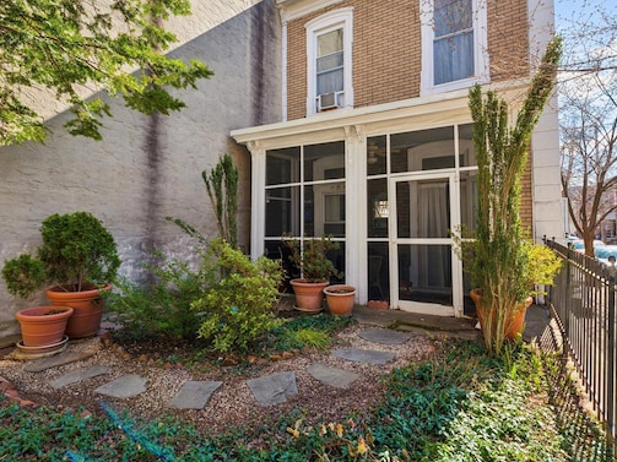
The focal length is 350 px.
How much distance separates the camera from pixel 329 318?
519 centimetres

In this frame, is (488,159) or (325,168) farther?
(325,168)

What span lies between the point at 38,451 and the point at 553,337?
16.5 feet

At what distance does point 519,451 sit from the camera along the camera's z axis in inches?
90.2

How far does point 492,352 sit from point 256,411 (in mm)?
2559

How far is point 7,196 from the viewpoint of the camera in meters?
4.02

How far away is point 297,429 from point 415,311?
3.65 metres

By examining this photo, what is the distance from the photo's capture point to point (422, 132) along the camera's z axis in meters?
5.58

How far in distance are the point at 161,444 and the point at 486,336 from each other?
3263 millimetres

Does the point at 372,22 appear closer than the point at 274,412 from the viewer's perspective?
No

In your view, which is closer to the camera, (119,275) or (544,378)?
(544,378)

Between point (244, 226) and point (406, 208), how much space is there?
11.0 feet

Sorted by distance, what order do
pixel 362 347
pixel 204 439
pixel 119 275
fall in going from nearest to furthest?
1. pixel 204 439
2. pixel 362 347
3. pixel 119 275

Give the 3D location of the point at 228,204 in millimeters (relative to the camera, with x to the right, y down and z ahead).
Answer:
(-1170, -394, 5018)

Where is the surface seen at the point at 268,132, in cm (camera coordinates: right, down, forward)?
(-78, -187, 659)

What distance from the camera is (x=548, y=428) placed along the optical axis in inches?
102

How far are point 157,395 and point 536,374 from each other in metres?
3.44

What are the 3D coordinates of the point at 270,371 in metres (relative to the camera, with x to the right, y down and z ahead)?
(-0.38, 1.38, 3.39)

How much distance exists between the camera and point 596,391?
110 inches

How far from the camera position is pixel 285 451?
216 cm

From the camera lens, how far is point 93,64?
3.62m

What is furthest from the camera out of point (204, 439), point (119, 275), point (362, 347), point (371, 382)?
point (119, 275)

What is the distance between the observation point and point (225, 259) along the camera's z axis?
3946mm
